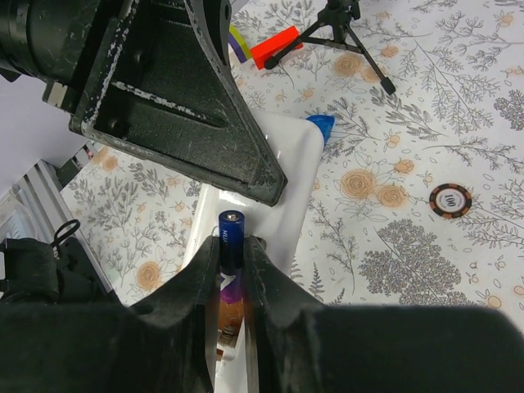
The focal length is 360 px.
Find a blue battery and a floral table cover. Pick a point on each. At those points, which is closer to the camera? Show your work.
Blue battery: at (231, 219), depth ≈ 14.2 cm
Floral table cover: at (472, 128), depth ≈ 39.8 cm
Depths: 14.2 < 39.8
Answer: blue battery
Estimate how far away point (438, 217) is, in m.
0.38
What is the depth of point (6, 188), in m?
0.68
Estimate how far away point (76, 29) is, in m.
0.14
